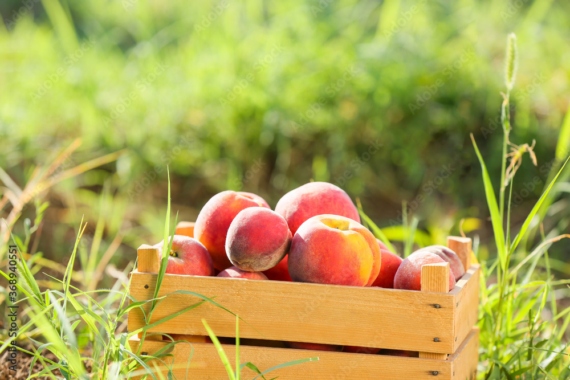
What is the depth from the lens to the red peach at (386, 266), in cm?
211.8
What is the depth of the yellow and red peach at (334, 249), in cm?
205.5
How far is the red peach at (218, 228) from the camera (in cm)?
211.5
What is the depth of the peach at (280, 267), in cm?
211.2
